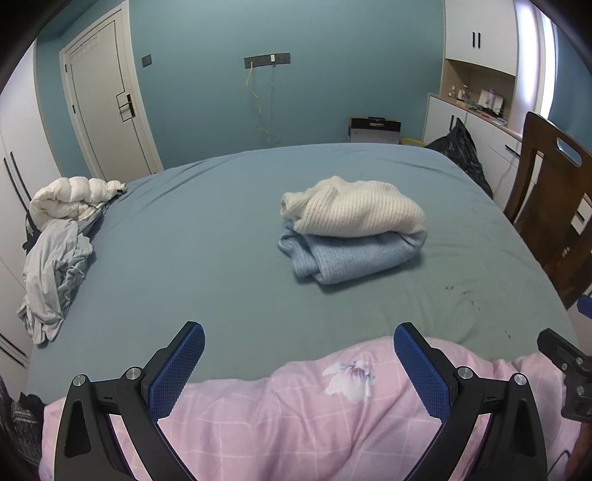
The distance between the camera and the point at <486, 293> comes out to 41.6 cm.
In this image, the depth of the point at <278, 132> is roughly 167.4 cm.
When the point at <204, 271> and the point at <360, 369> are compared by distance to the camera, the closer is the point at <360, 369>.
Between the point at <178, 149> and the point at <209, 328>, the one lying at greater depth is the point at <178, 149>.
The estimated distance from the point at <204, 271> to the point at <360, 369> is 38.9 cm.
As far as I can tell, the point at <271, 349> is 37.8 cm from the camera.
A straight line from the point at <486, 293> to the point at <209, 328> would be 62.5 cm long.
